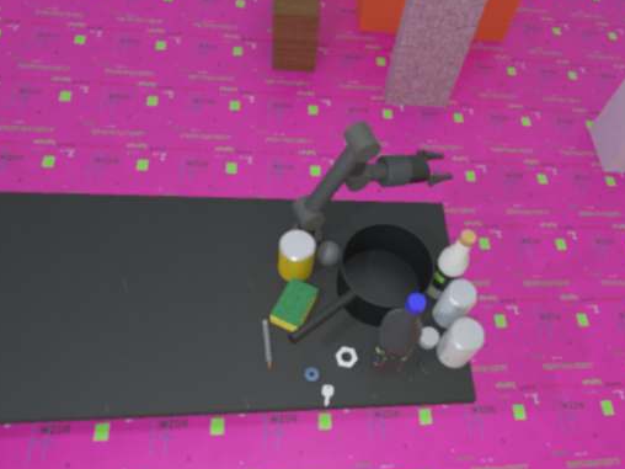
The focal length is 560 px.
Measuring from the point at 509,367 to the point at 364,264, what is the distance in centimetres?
92.7

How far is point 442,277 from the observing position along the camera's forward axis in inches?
46.04

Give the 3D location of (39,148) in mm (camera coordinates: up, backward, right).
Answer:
(321, -2228, -1009)

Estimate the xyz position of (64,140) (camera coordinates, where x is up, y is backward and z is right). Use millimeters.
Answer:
(354, -2254, -932)

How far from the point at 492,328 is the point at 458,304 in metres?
0.94

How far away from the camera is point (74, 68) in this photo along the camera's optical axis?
8.037ft

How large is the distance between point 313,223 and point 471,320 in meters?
0.39

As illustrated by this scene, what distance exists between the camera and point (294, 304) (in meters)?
1.18

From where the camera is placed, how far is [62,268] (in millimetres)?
1230

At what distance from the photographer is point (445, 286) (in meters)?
1.19

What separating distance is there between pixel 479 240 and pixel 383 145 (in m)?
0.58

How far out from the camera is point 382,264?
128.2 cm

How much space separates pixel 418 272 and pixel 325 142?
47.63 inches

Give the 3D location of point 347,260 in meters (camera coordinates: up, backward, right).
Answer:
(-0.060, -1.277, 0.083)

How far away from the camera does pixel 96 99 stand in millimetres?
2374

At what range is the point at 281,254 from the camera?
1.18 metres

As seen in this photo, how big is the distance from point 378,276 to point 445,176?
277 millimetres

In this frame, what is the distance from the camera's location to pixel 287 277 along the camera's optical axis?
1.23 m
